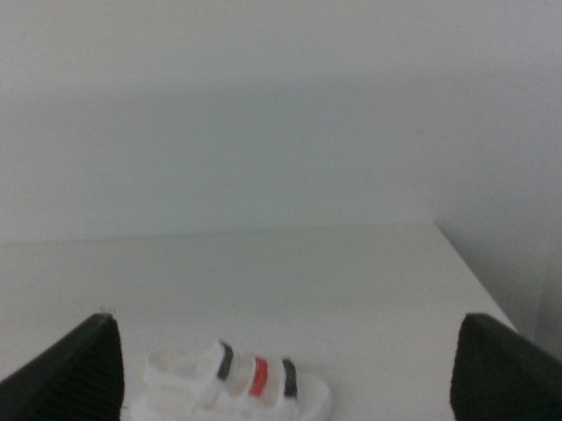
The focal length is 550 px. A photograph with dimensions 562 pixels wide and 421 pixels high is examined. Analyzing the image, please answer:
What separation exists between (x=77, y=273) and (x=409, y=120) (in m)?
0.407

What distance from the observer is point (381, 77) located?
0.613 metres

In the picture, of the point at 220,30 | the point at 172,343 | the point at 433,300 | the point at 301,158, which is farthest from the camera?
the point at 301,158

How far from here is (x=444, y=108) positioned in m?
0.633

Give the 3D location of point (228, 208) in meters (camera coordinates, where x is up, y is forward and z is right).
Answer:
(0.003, 0.659, -0.063)

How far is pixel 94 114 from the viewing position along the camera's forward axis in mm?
605

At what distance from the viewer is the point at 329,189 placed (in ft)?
2.164

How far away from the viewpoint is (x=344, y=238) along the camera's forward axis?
639 mm

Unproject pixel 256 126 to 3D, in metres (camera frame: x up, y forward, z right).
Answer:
(0.095, 0.624, -0.028)

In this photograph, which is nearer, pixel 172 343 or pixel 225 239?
pixel 172 343

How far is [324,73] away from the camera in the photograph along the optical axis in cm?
60.7

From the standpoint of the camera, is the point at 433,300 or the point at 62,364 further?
the point at 433,300

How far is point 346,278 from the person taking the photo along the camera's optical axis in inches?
21.73

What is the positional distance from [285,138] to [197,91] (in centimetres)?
11.4

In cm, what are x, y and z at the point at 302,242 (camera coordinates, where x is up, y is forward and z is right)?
(-3.6, 63.5, 2.5)

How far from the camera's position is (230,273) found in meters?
0.568

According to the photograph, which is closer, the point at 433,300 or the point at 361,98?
the point at 433,300

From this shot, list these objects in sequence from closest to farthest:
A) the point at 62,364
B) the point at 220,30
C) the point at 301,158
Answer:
the point at 62,364, the point at 220,30, the point at 301,158

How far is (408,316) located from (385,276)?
73 millimetres

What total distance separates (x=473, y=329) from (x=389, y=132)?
1.797 ft

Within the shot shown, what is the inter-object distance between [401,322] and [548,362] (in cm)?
39.3

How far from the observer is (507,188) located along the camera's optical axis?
2.220 ft

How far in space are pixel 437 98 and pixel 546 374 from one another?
1.883 feet
